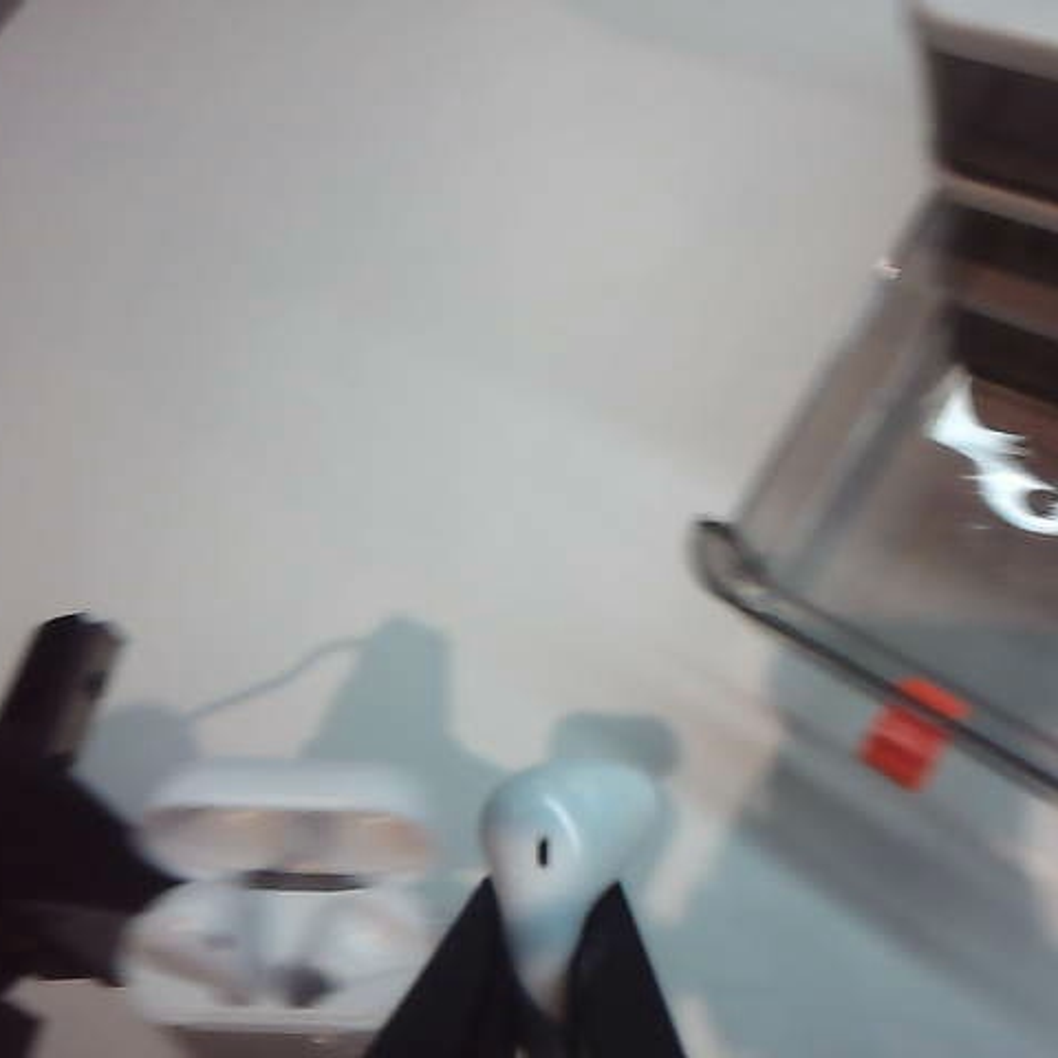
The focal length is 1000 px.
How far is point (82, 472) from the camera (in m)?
0.463
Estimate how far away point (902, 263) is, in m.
0.264
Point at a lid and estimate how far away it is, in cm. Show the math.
Position in the image: (228, 816)
Endpoints: (144, 819), (421, 816)
Size in the image = √((421 − 144)² + (819 − 816)²) = 277 px
Actual size ≈ 4.0 cm
Depth = focal length × actual size / size in the image = 1000 × 4.0 / 277 = 14.4 cm
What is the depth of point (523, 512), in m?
0.384
